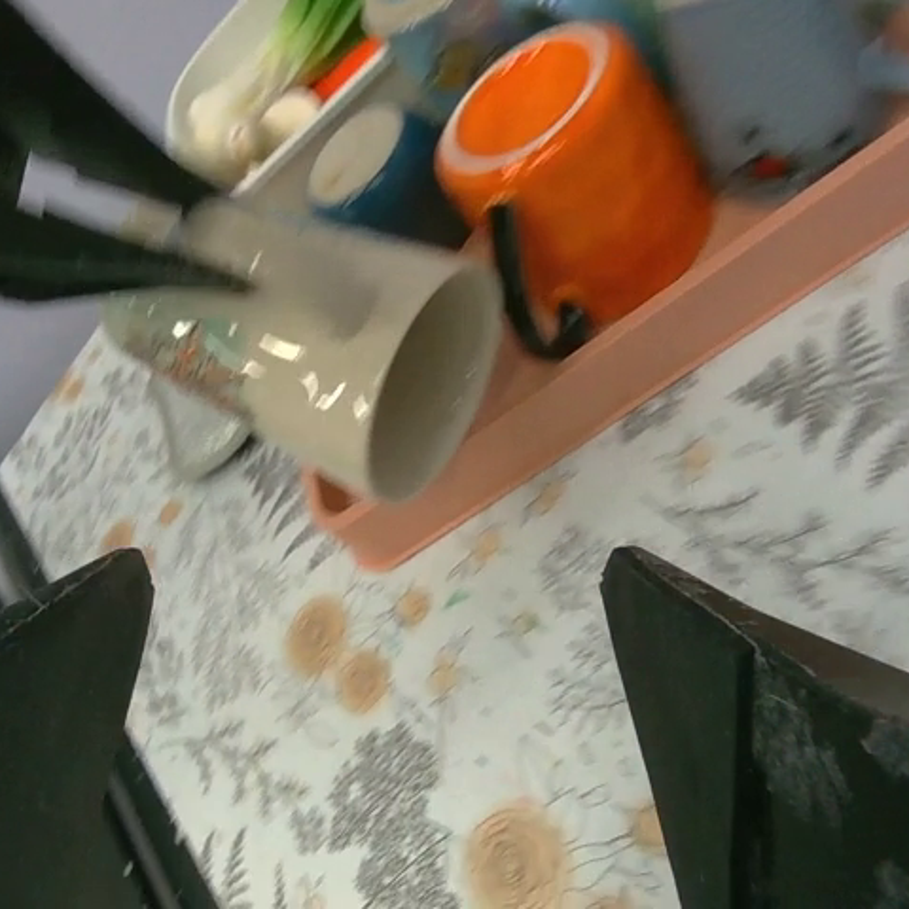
Q: To approach the base-up blue-patterned mug at pixel (788,71), should a gripper at the image's centre head right or left in the picture?
A: Right.
Q: Sorting items by how far they are from the camera, closest first, does the blue mug at pixel (370,180) come after the base-up blue-patterned mug at pixel (788,71)?
A: Yes.
Q: Moving at the same steady speed straight from the camera, which could the gripper reach last, the cream mug at pixel (341,355) or the blue mug at pixel (370,180)?
A: The blue mug.
Q: Suppose the picture is reflected across a vertical line. Would the orange mug at pixel (565,161) then sit to the right or left of the base-up blue-patterned mug at pixel (788,71)?
A: Right.
Q: Reading across the image the way English is read, which one comes later, the cream mug at pixel (341,355) or the orange mug at pixel (565,161)?
A: The orange mug.
Q: If a level laser beam moves upward across the image from its bottom, which of the blue mug at pixel (370,180) or the cream mug at pixel (341,355) does it cross first?
A: The cream mug.
